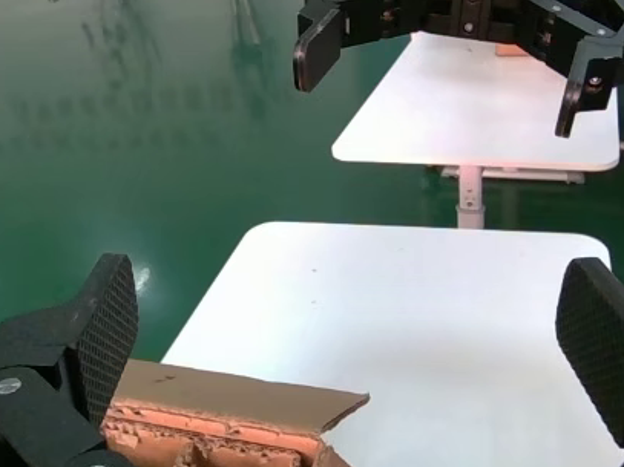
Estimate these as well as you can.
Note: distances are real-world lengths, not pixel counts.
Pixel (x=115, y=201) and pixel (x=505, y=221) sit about five feet from each other.
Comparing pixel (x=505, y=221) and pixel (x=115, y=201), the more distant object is pixel (x=115, y=201).
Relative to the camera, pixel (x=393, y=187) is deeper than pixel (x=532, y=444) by six feet.
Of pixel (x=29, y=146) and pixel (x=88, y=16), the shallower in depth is pixel (x=29, y=146).
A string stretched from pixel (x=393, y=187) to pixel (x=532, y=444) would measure seven feet.
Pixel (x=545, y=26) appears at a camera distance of one foot.
